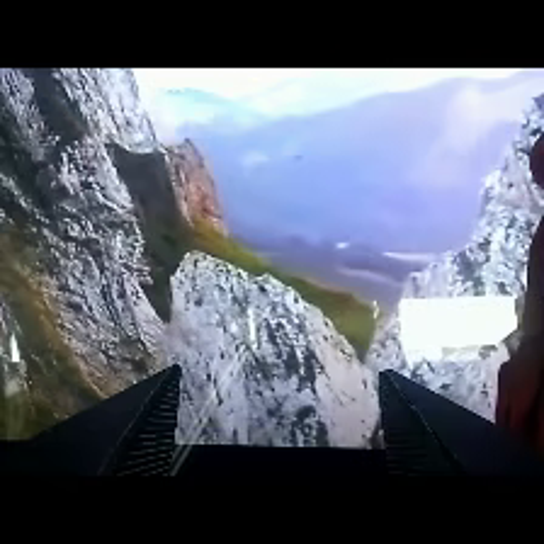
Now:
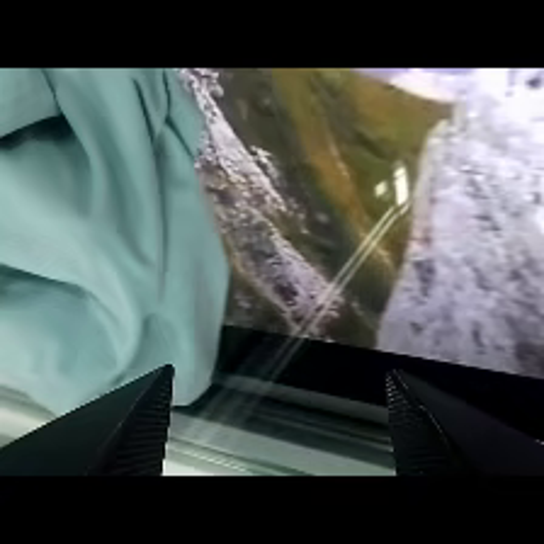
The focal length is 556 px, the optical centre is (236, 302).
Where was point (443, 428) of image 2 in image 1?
on the gripper
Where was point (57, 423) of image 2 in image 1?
on the gripper
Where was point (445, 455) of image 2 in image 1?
on the gripper
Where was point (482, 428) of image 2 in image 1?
on the gripper
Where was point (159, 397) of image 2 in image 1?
on the gripper
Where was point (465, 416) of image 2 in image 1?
on the gripper
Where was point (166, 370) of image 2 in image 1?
on the gripper
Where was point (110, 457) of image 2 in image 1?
on the gripper
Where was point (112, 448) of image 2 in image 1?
on the gripper
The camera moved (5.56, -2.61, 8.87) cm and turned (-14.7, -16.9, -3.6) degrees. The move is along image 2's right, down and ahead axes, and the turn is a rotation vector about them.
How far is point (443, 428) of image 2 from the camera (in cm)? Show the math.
Same point in image 1: it moves with the camera, so can't triangulate
Depth: about 12.6 cm
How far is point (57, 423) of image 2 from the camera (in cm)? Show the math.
Same point in image 1: it moves with the camera, so can't triangulate
Depth: about 12.3 cm
